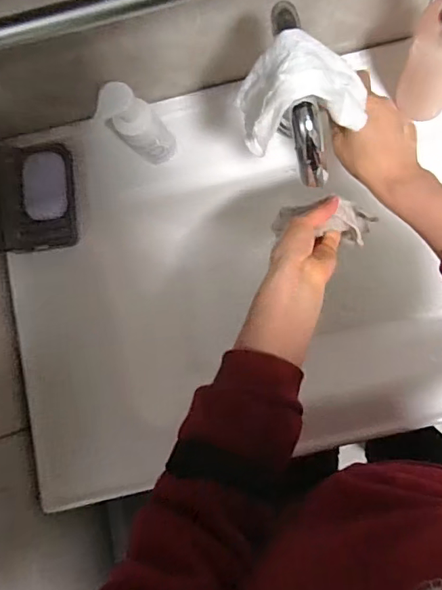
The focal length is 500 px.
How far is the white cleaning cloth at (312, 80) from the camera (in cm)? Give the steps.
Endpoints: (235, 100), (367, 99)
True size ≈ 10.8 cm
Size in the image = √((367 − 235)² + (100 − 99)²) = 132 px
Depth = focal length × true size ÷ size in the image = 500 × 10.8 ÷ 132 = 40.9 cm
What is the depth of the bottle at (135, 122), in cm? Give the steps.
Endpoints: (99, 90), (173, 156)
True size ≈ 11.4 cm
Size in the image = √((173 − 99)² + (156 − 90)²) = 99 px
Depth = focal length × true size ÷ size in the image = 500 × 11.4 ÷ 99 = 57.6 cm
